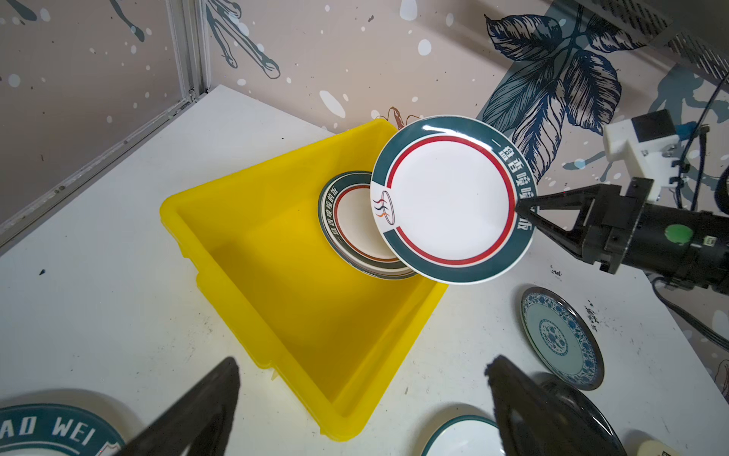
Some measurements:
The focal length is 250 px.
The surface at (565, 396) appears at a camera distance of 35.2 cm.
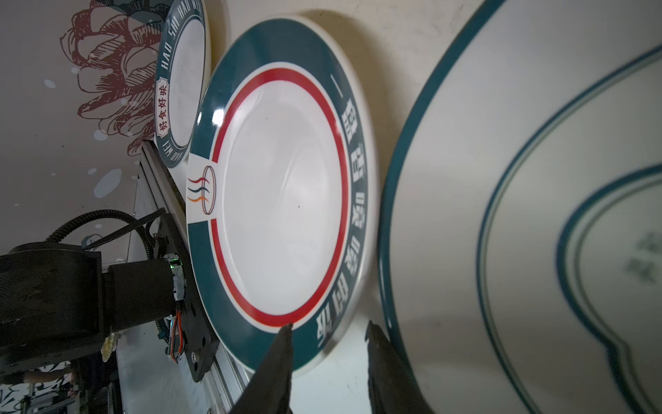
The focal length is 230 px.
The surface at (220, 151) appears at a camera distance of 19.9 cm.
